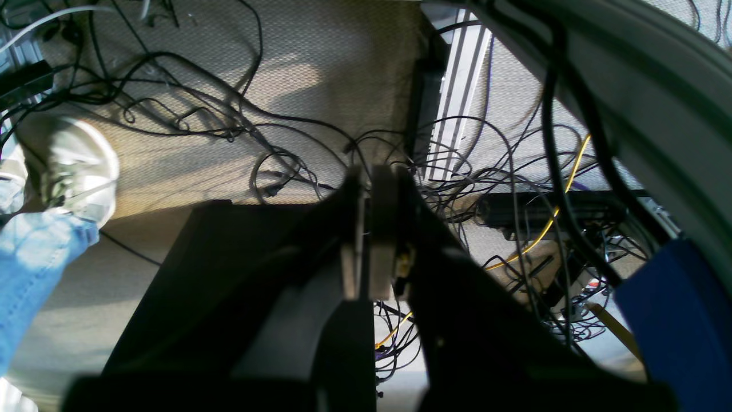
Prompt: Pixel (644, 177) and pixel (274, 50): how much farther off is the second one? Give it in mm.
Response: About 433 mm.

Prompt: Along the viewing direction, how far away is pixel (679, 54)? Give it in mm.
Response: I'd estimate 158 mm.

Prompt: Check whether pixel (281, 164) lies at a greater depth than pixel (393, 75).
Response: yes

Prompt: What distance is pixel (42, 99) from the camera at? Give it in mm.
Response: Roughly 648 mm from the viewpoint.

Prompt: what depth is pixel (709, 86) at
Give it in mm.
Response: 145 mm or so.

